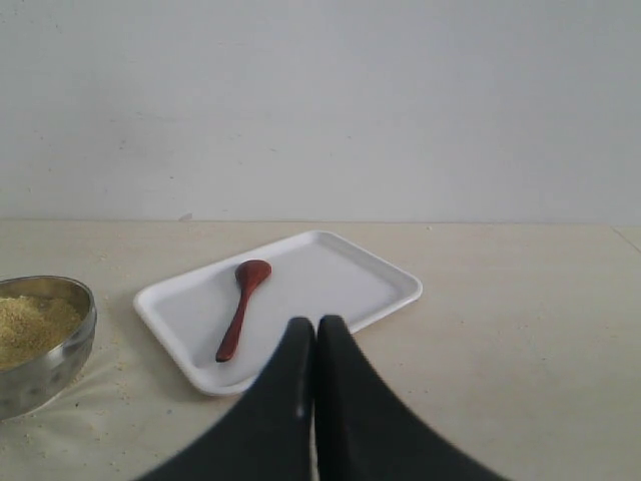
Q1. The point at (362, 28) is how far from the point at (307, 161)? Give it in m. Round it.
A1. approximately 0.18 m

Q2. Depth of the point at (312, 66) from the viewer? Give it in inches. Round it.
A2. approximately 24 in

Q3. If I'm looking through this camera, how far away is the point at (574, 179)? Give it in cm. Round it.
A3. approximately 66 cm

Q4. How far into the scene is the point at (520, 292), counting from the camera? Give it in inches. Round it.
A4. approximately 21 in

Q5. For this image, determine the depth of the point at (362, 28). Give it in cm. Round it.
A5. approximately 59 cm

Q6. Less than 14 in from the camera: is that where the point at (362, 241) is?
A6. nope

